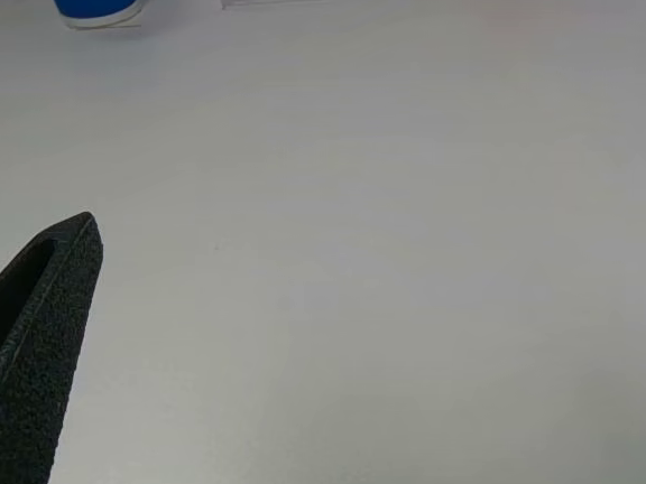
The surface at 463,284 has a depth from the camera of 299mm.
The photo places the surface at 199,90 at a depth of 443mm.
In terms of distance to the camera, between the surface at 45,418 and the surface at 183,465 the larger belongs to the surface at 183,465.
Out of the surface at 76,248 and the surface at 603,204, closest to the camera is the surface at 76,248.
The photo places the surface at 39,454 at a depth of 94mm.
